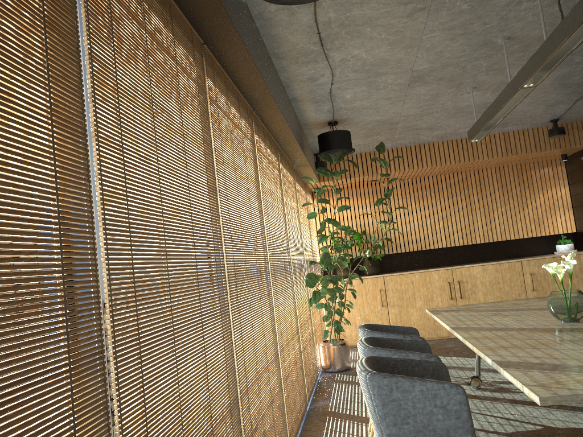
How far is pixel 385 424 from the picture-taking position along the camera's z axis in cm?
305

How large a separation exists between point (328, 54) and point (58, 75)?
3463 mm

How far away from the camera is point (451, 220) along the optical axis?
10.1 metres

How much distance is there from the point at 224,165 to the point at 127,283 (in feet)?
5.45

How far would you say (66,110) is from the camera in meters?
1.49

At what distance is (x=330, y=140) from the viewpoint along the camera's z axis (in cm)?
665

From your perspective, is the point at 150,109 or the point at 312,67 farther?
the point at 312,67

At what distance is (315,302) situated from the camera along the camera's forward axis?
6.95 metres

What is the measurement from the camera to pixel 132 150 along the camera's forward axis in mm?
1917

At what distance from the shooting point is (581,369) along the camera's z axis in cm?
261

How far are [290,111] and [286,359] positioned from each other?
263cm

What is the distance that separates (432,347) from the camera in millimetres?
8437

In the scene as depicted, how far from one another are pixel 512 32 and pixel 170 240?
391 cm

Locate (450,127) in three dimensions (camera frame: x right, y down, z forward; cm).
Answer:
(250, -143, 792)

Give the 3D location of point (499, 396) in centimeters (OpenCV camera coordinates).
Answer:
(220, 189, 535)

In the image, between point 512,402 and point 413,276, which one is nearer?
point 512,402

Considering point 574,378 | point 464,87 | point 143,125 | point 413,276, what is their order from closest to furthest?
point 143,125 → point 574,378 → point 464,87 → point 413,276

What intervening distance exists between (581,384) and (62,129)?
7.96ft

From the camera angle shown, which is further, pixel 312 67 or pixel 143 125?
pixel 312 67

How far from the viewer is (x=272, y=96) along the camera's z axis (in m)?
4.30

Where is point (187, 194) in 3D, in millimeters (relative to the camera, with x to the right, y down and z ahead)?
(-515, -120, 2504)

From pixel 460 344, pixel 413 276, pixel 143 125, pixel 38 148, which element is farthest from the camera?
pixel 413 276

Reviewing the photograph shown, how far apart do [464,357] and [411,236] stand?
10.5 ft
